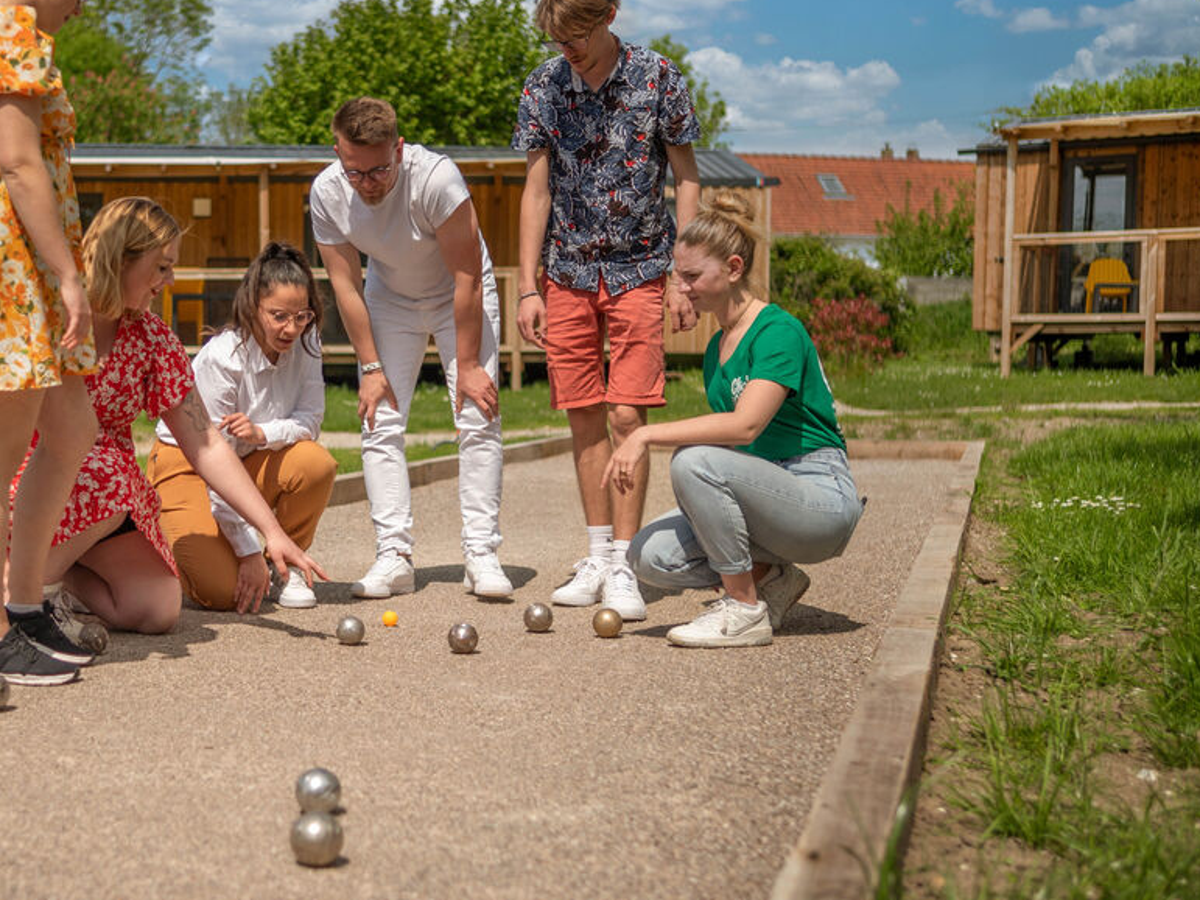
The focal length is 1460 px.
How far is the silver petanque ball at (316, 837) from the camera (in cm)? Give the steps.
Edges: (316, 812), (316, 868)
True size ~ 9.4 cm
Apparent size = 868 - 812 = 56 px
Depth = focal length * true size / apparent size = 1460 * 9.4 / 56 = 245.1 cm
